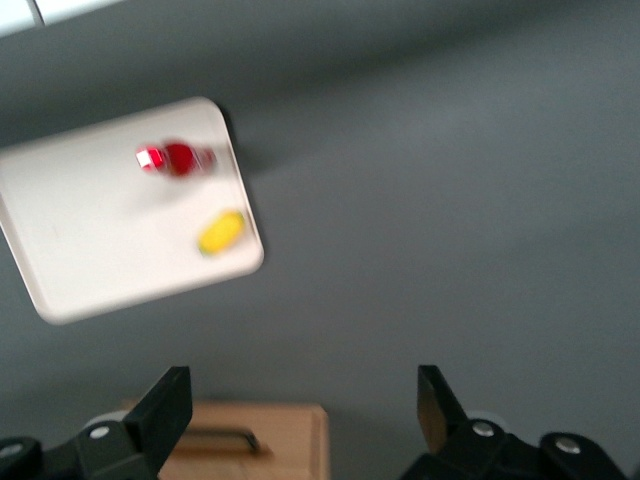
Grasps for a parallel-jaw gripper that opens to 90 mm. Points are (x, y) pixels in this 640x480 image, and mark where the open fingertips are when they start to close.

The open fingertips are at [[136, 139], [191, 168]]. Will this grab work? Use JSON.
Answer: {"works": true}

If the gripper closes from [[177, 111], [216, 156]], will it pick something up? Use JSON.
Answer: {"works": false, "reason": "misses"}

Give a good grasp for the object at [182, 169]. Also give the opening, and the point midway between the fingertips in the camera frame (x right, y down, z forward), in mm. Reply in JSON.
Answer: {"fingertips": [[145, 134], [183, 181]], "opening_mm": 65, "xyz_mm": [-181, -94, 436]}

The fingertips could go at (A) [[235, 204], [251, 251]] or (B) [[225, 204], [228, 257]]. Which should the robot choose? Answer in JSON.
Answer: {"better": "B", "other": "slips"}

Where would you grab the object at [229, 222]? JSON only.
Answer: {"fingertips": [[208, 218], [236, 247]]}

